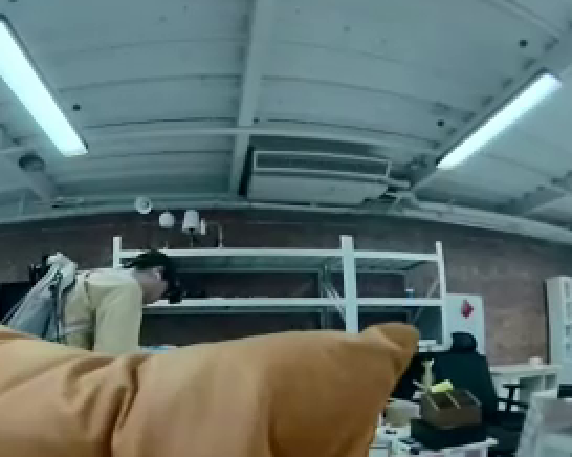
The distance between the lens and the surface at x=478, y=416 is 1.06 m.
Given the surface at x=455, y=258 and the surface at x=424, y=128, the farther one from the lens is the surface at x=455, y=258.
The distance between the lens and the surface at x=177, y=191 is 3.30 m.
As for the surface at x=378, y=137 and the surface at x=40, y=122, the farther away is the surface at x=378, y=137.
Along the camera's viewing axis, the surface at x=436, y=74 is 2.28 m out.
